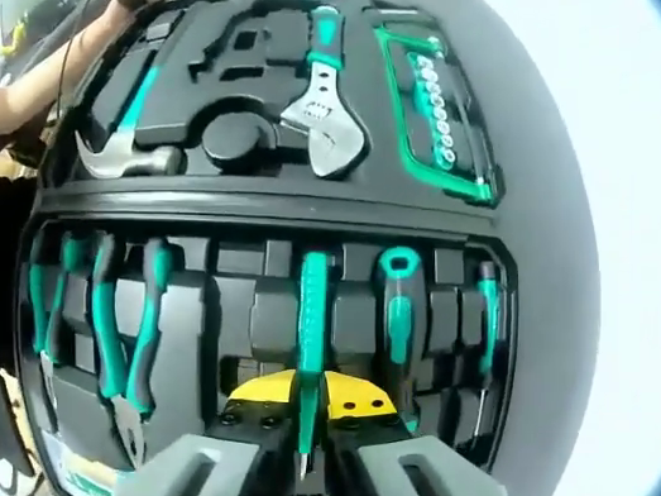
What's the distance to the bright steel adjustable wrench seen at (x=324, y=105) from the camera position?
Close to 6.0 in.
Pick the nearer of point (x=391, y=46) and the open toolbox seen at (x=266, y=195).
The open toolbox seen at (x=266, y=195) sits closer.
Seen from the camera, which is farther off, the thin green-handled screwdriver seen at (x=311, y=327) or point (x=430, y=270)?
point (x=430, y=270)
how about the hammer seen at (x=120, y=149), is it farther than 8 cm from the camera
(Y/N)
Y
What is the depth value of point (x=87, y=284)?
That's 4.4 in.
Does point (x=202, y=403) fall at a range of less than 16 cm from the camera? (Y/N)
Y
